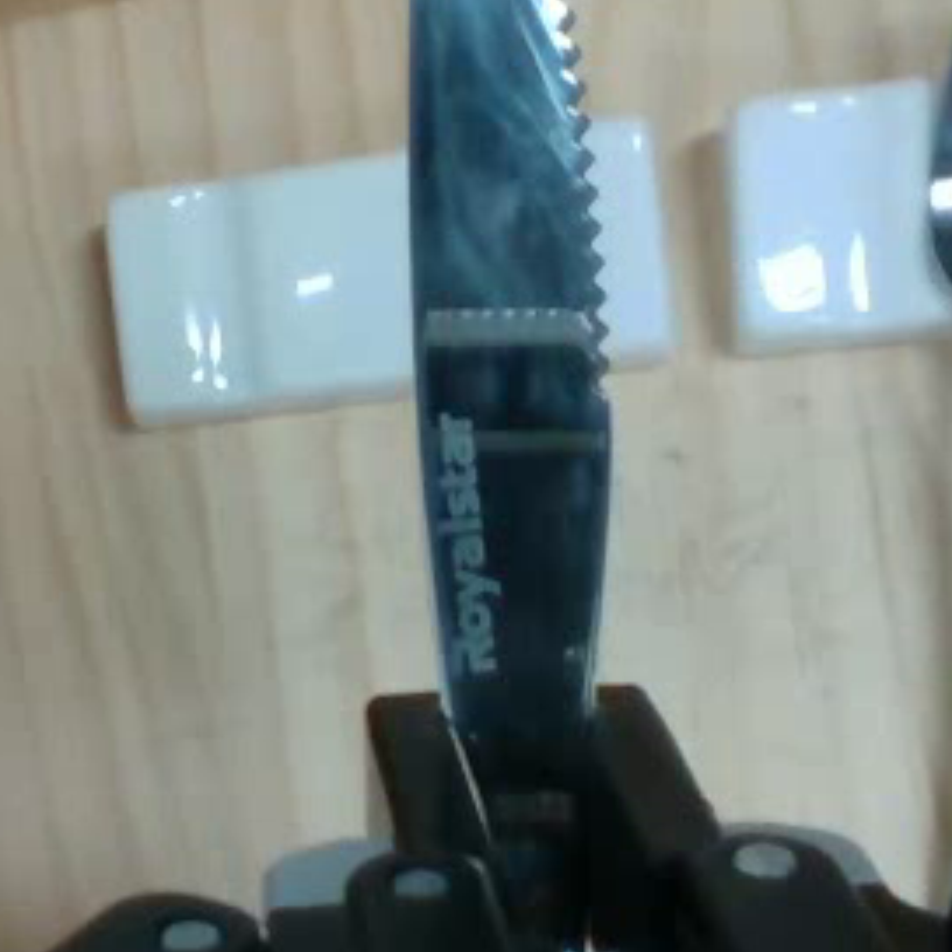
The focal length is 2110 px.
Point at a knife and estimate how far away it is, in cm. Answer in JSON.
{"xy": [509, 327], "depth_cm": 17.9}
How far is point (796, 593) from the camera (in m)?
0.386
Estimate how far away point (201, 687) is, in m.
0.408
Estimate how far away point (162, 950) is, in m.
0.143
